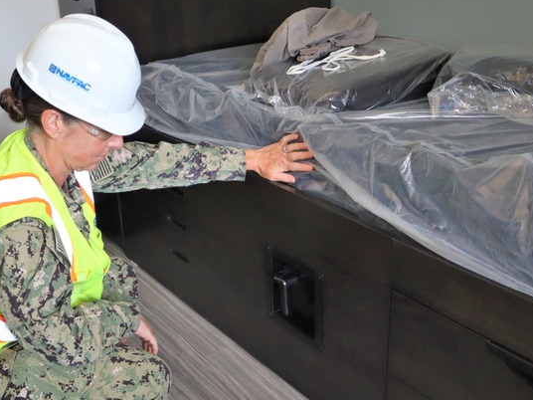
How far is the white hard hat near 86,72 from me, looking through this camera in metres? Approx. 1.91 m.
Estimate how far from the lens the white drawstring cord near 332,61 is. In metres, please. Approx. 2.43 m.
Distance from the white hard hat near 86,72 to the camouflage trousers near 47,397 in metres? Approx. 0.69 m.
